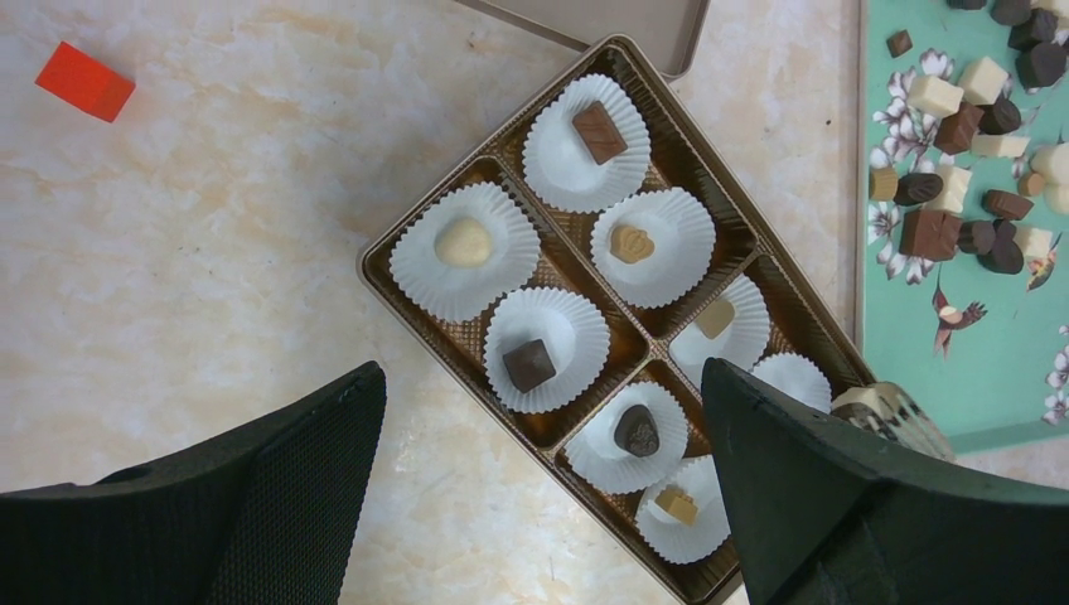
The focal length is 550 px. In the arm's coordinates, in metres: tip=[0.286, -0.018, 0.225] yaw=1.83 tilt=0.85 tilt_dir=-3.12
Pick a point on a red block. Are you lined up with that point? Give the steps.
Red block: at (76, 76)
Spot straight below the gripper: (466, 320)
Offset right in the picture ≈ -0.193 m
Offset up in the picture ≈ 0.126 m
Picture right, in the arm's axes = (cos(yaw), sin(yaw)) = (cos(1.83), sin(1.83)) = (-0.256, 0.967)
Picture up, in the arm's axes = (-sin(yaw), cos(yaw)) = (-0.967, -0.256)
Move = offset right * picture right + offset up * picture up = -0.193 * (-0.256, 0.967) + 0.126 * (-0.967, -0.256) = (-0.072, -0.219) m
New position = tip + move = (0.286, -0.018) + (-0.072, -0.219) = (0.214, -0.237) m
Distance to move = sqrt((-0.072)^2 + (-0.219)^2) = 0.231 m
Lined up (within 0.02 m)? 0.231 >= 0.02, so no
